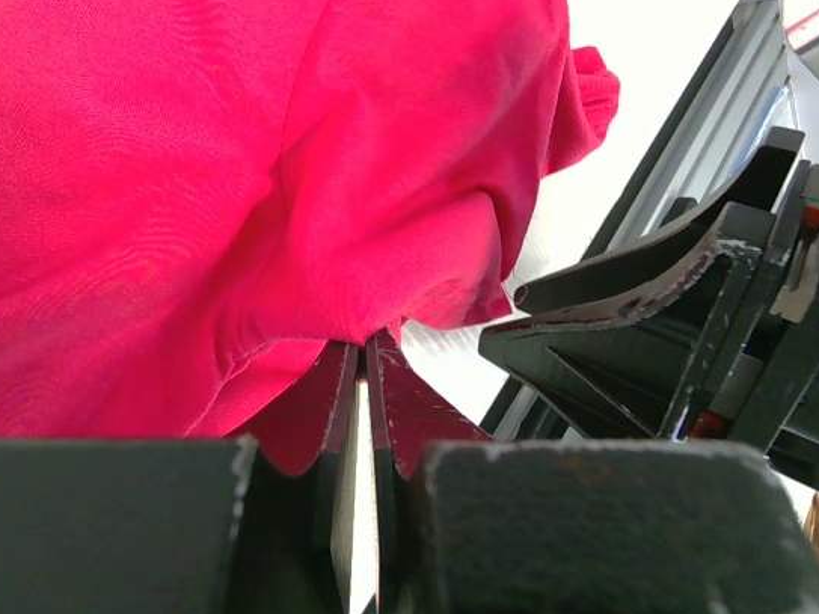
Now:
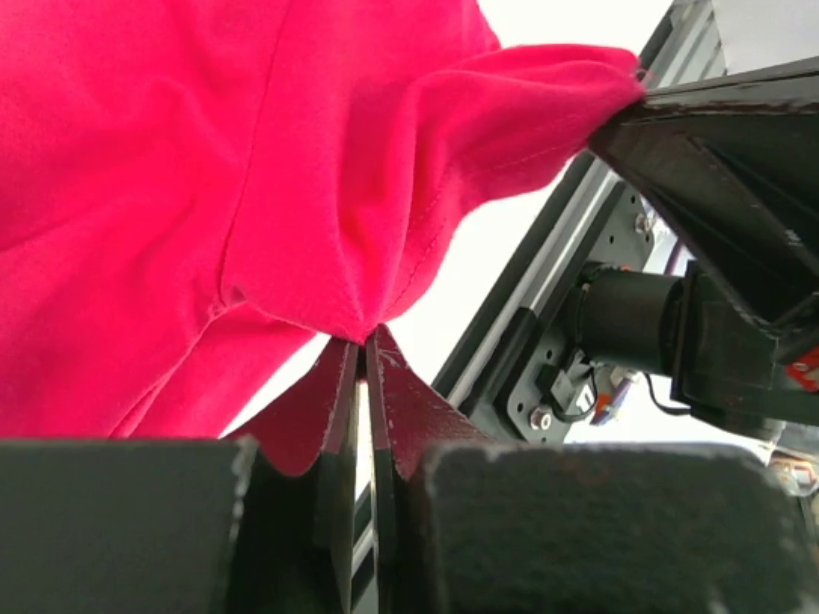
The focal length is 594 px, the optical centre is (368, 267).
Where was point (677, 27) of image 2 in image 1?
[739, 30]
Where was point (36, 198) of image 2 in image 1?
[27, 227]
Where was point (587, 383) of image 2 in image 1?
hidden
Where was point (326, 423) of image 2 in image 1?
on the gripper
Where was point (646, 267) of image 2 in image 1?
hidden
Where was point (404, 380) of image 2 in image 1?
on the gripper
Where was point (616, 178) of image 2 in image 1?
[674, 195]
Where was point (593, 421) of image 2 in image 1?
hidden
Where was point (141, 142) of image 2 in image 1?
[155, 159]
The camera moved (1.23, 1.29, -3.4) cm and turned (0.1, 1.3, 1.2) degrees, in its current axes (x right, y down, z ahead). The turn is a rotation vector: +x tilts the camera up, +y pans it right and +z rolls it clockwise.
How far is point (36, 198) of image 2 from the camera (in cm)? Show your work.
Match in image 1: (27, 227)
Lens distortion: small
Without the rotation = (27, 227) rotated by (-0.1, -1.3, -1.2) degrees = (8, 235)
Disparity in y = 235 - 198 = 37 px
Pixels from centre = 235 - 267 = -32 px
Depth = (focal length * move down - pixels from centre * move ahead) / disparity = (594 * 1.29 - (-32) * (-3.4)) / 37 = (766.26 - 108.8) / 37 = 657.46 / 37 = 17.8 cm
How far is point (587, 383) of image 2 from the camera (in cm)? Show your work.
Match in image 1: hidden, so can't triangulate
Depth by eye ≈ 39.8 cm
